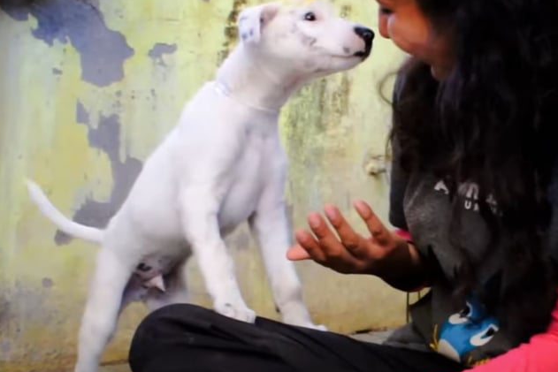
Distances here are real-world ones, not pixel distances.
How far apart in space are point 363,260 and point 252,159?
0.38 metres

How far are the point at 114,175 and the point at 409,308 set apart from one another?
0.81 metres

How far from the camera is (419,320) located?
40.5 inches

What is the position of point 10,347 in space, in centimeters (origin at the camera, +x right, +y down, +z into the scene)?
(-49, 29, 171)

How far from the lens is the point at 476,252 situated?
90 cm

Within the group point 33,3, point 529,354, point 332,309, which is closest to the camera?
point 529,354

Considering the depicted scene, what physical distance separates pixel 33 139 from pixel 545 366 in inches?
45.1

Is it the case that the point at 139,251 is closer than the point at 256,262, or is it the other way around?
the point at 139,251

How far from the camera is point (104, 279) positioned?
4.70 feet

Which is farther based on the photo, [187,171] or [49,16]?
[49,16]

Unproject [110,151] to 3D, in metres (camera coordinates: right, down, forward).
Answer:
(-0.31, -0.06, 1.72)

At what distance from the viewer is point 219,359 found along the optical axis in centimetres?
93

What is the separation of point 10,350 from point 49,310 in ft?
0.33

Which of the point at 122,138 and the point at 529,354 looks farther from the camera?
the point at 122,138

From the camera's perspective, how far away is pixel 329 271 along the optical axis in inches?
77.9

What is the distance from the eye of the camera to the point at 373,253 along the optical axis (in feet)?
3.20

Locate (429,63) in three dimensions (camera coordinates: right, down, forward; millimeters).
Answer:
(145, -118, 880)

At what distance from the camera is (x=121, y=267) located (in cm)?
143

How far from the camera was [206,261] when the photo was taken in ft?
4.17

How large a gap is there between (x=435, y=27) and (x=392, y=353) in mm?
377

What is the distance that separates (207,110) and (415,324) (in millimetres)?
487

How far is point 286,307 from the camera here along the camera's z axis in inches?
52.3

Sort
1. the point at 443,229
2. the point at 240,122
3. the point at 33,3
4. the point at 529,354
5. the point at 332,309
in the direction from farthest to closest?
the point at 332,309 → the point at 33,3 → the point at 240,122 → the point at 443,229 → the point at 529,354
